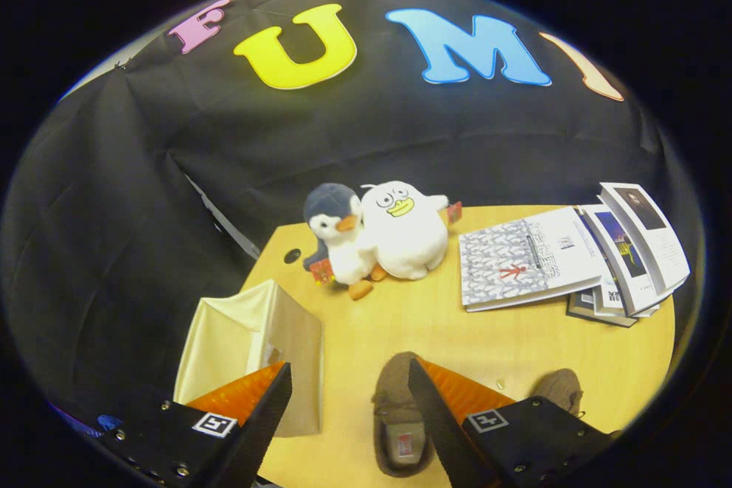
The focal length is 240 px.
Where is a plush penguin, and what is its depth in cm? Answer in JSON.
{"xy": [403, 236], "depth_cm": 38.5}
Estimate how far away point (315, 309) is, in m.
0.49
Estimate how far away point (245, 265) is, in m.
1.03
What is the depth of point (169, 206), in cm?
67.4
